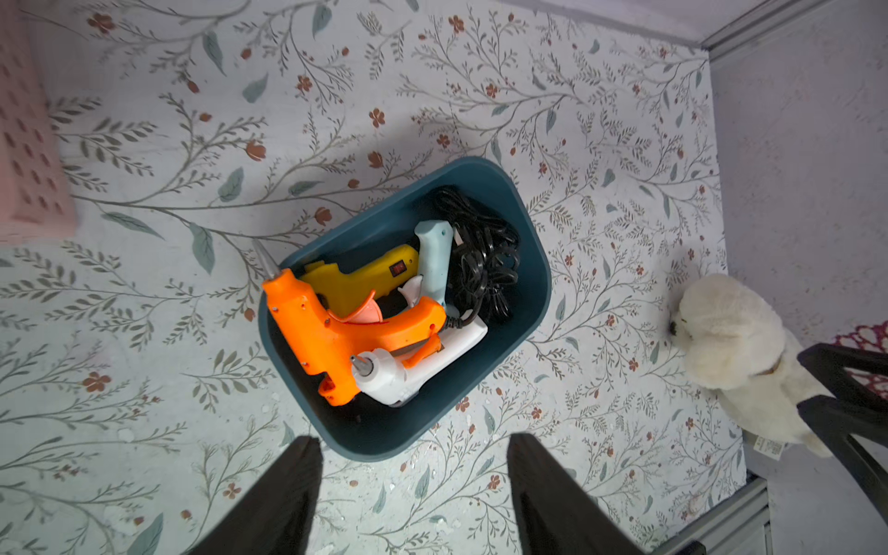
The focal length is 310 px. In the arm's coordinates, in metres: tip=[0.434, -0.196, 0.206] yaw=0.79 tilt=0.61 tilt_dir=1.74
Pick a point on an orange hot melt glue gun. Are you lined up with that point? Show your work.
Orange hot melt glue gun: pixel (336, 330)
Where the gripper would land, going straight down: (352, 357)
Gap right in the picture ≈ -0.010 m
Gap up in the picture ≈ 0.017 m
Picture right, in the arm's axes = (cos(yaw), sin(yaw)) = (cos(0.79), sin(0.79)) = (0.704, 0.710)
Picture up, in the arm's axes = (-sin(yaw), cos(yaw)) = (-0.710, 0.704)
Move = gap right × picture right + gap up × picture up = -0.010 × (0.704, 0.710) + 0.017 × (-0.710, 0.704) = (-0.019, 0.005) m
Goal = tip + move = (0.434, -0.196) + (-0.019, 0.005) = (0.415, -0.191) m
Length of the move = √((-0.019)² + 0.005²) = 0.01965 m
Lined up (within 0.02 m)? 0.01965 < 0.02, so yes
